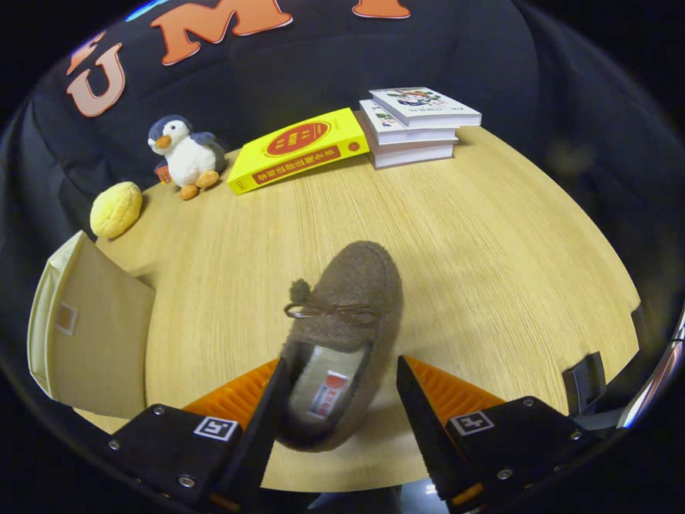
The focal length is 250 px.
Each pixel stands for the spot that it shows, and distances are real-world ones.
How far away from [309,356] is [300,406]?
1.47 inches

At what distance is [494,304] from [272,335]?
25.3cm

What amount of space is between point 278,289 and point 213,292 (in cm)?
10.3

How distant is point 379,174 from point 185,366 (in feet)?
1.455

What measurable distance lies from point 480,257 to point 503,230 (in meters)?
0.068

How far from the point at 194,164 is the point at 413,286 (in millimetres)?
513

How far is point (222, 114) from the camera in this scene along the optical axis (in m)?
0.563

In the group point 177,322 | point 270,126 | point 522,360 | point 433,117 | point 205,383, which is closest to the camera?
point 522,360

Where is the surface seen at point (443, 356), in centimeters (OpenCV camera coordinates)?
(10.0, 11.1, 21.7)

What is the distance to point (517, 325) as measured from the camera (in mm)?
217

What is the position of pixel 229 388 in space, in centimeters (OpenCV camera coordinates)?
(-5.7, 7.6, 10.2)

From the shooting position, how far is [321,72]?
1.637 ft

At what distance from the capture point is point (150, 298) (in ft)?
1.035

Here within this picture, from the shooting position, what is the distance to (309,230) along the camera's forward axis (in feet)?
1.174

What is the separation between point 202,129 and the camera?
589 mm

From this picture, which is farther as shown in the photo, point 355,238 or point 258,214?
point 258,214

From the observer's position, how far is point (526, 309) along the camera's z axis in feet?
0.739

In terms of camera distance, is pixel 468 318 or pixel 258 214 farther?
pixel 258 214

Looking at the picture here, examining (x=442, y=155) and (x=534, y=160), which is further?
(x=534, y=160)

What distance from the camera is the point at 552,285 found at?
0.765ft

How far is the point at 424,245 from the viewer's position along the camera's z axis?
0.305m

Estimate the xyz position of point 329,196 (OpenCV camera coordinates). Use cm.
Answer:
(-2.2, -11.1, 39.5)

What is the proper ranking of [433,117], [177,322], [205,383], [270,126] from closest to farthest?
[205,383]
[177,322]
[433,117]
[270,126]
